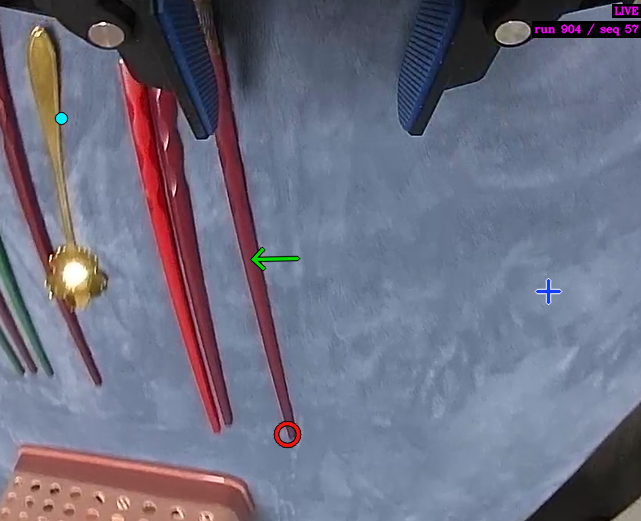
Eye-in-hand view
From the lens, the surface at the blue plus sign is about 195 mm away.
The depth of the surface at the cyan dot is 157 mm.
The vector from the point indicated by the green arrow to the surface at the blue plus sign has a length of 128 mm.
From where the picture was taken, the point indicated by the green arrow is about 189 mm away.
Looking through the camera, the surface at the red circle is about 260 mm away.
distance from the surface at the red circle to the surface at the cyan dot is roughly 199 mm
